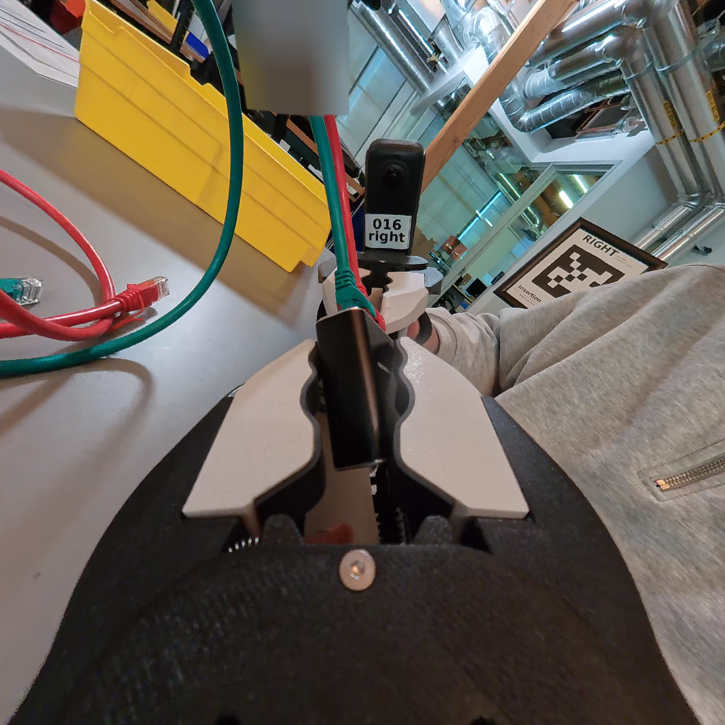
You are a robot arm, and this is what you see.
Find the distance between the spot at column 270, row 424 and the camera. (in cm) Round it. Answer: 8 cm.
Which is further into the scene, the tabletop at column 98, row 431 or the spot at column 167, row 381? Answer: The spot at column 167, row 381.
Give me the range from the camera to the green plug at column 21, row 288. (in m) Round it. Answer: 0.14 m.
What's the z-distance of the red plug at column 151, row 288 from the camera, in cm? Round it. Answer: 18 cm.
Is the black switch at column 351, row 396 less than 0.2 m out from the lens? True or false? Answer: True.
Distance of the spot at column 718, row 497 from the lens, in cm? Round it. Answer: 20 cm.
